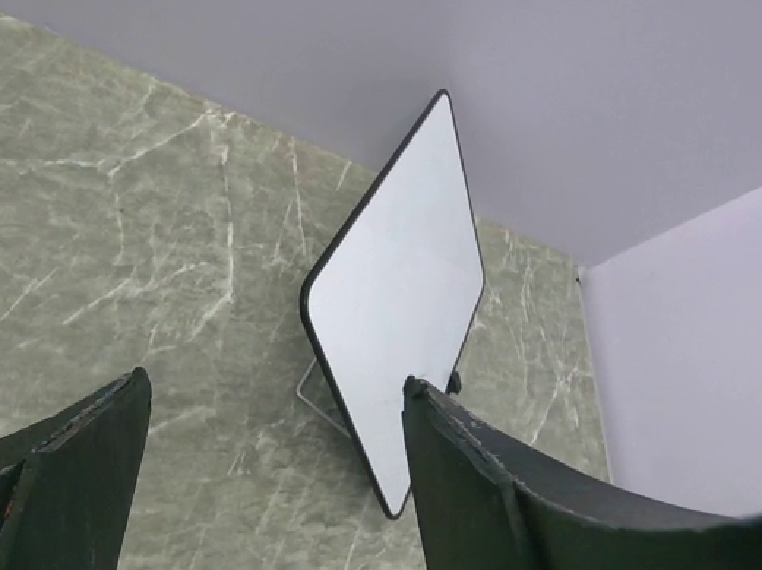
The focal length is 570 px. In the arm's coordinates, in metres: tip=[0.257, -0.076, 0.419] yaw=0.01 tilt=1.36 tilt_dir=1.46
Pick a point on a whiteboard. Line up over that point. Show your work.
Whiteboard: pixel (392, 291)
Going straight down, the gripper lands at: (40, 523)
Gap right in the image ≈ 0.257 m
Gap up in the image ≈ 0.219 m
Image right, in the arm's axes = (cos(yaw), sin(yaw)) = (cos(0.01), sin(0.01)) = (1.000, 0.010)
Image up, in the arm's axes = (-sin(yaw), cos(yaw)) = (-0.010, 1.000)
Move = gap right · image right + gap up · image up = 0.257 · (1.000, 0.010) + 0.219 · (-0.010, 1.000) = (0.255, 0.222) m
Target = tip + move = (0.257, -0.076) + (0.255, 0.222) = (0.512, 0.146) m
Distance to move = √(0.255² + 0.222²) = 0.338 m
Lined up to begin with (within 0.02 m)? 0.338 ≥ 0.02, so no
